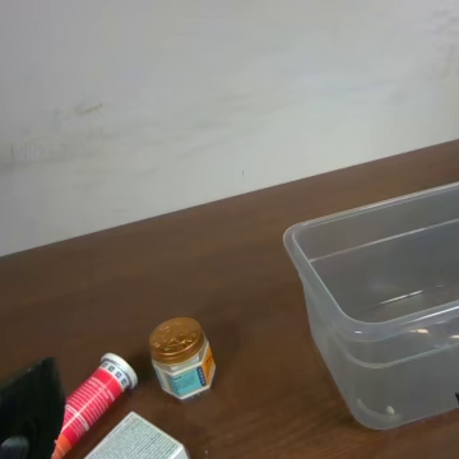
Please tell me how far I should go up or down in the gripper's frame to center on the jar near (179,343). The gripper should go 13.0 centimeters down.
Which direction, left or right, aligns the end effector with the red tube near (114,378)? Hmm, left.
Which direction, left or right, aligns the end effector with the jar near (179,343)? Hmm, left.
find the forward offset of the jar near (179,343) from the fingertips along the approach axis Looks like 15.9 centimeters.
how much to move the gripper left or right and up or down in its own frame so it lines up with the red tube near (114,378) Go 11.4 centimeters left and 16.2 centimeters down.
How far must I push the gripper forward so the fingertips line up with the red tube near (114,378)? Around 15.7 centimeters to go.
